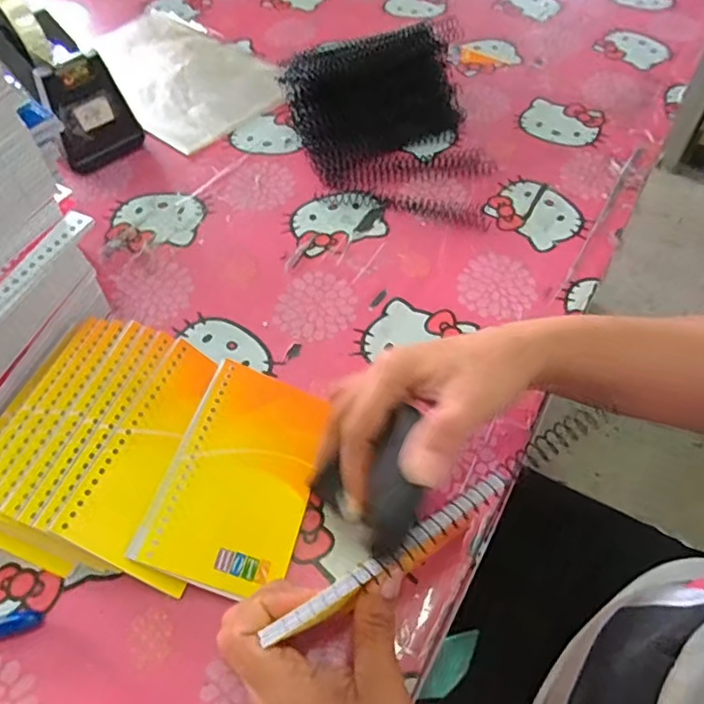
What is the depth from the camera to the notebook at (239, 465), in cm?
33.4
